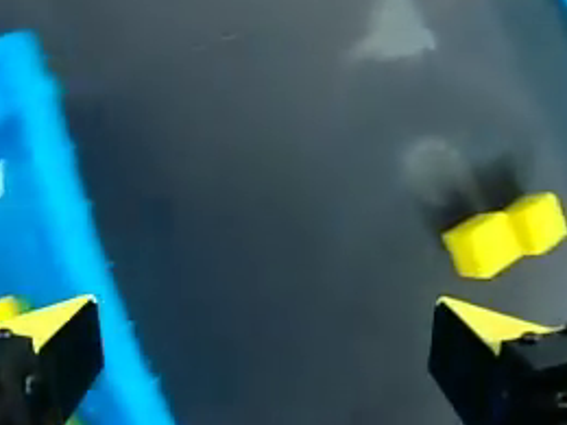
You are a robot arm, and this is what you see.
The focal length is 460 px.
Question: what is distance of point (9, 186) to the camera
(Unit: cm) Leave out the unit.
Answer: 23.4

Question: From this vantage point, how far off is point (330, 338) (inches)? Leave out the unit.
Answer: 10.3

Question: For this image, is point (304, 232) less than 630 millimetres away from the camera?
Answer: yes

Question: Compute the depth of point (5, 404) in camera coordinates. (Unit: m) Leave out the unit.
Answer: 0.061

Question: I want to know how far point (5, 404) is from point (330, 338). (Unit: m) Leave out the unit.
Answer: 0.217

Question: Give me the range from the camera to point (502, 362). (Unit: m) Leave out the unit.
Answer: 0.078

